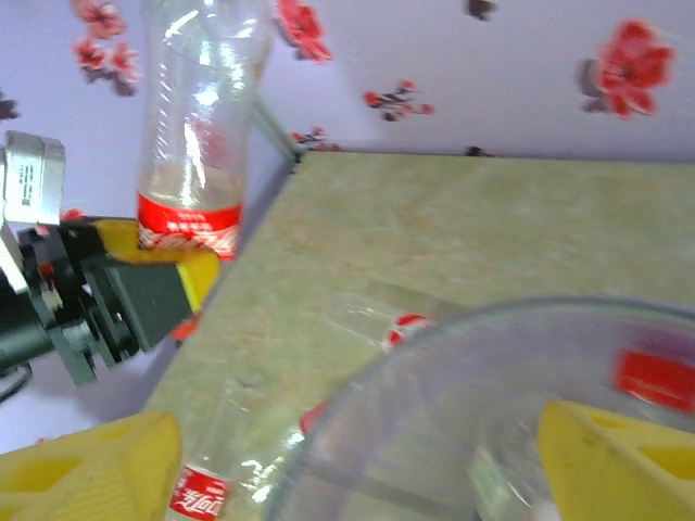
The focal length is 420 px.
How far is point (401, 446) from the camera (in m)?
0.246
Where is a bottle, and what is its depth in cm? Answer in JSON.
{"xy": [206, 46], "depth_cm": 21.6}
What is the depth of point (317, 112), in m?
0.761
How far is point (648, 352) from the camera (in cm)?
17.9
